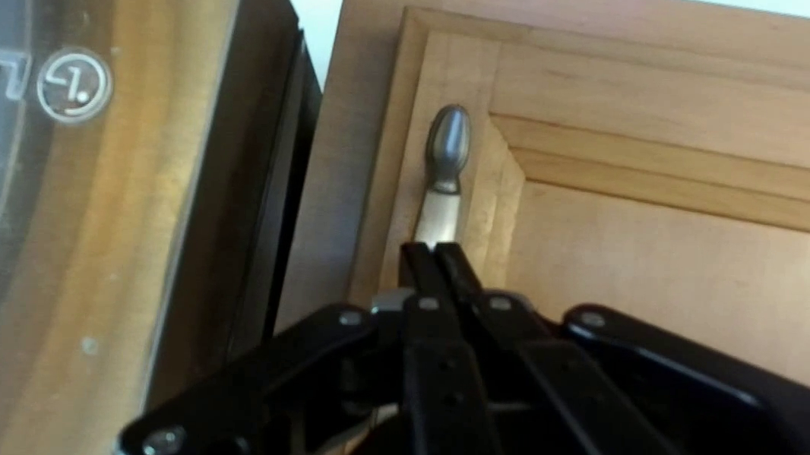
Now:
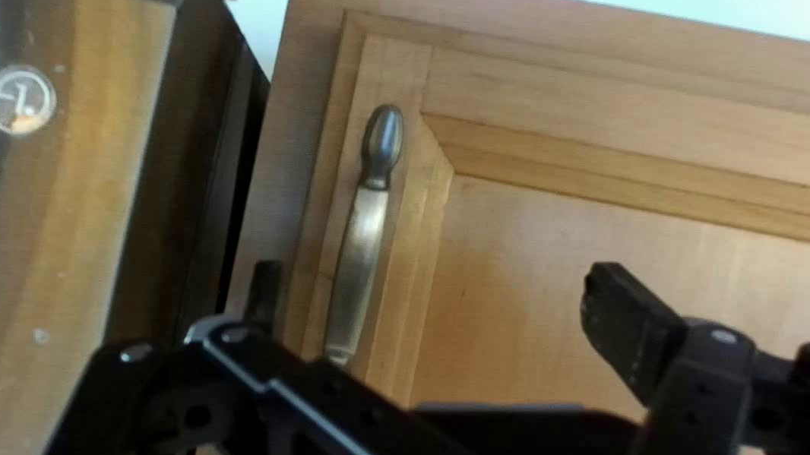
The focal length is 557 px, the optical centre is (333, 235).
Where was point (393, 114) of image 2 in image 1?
[460, 114]
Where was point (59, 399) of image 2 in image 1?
[107, 417]
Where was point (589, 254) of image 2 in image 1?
[675, 269]
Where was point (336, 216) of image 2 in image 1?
[398, 227]
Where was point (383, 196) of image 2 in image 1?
[454, 200]
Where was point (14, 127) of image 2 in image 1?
[66, 114]
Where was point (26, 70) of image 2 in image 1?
[81, 52]
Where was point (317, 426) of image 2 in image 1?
on the gripper
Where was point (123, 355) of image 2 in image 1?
on the gripper
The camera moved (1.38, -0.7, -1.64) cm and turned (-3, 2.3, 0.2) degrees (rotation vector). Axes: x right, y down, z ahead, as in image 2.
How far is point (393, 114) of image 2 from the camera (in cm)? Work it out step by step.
Match in image 1: (460, 114)
Lens distortion: small
With the camera's turn undone = (460, 114) rotated by (3, -2.3, -0.2) degrees = (438, 84)
Parallax in x = 438 - 393 = 45 px
Pixels from centre = 438 - 333 = 105 px
Depth = (focal length × move right - pixels from centre × move ahead) / parallax = (557 × 1.38 - 105 × (-1.64)) / 45 = (768.66 - (-172.2)) / 45 = 940.86 / 45 = 20.9 cm
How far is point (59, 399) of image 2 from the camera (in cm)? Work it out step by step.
Match in image 1: (107, 417)
Lens distortion: small
With the camera's turn undone = (107, 417) rotated by (3, -2.3, -0.2) degrees = (85, 389)
Parallax in x = 85 - 59 = 26 px
Pixels from centre = 85 - 333 = -248 px
Depth = (focal length × move right - pixels from centre × move ahead) / parallax = (557 × 1.38 - (-248) × (-1.64)) / 26 = (768.66 - 406.72) / 26 = 361.94 / 26 = 13.9 cm
